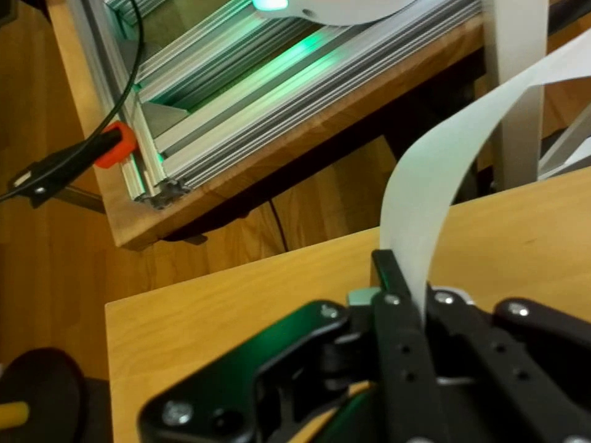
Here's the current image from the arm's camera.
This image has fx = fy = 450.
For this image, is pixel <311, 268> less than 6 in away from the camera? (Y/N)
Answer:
N.
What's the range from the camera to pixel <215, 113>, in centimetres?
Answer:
Roughly 36.0 cm from the viewpoint.
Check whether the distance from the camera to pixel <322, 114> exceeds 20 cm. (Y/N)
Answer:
Y.
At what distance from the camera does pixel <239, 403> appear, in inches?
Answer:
I'd say 3.5 in.
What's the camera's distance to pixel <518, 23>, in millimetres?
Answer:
The depth is 294 mm.
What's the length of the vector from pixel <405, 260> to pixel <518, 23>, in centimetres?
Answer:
Estimated: 23.1 cm.
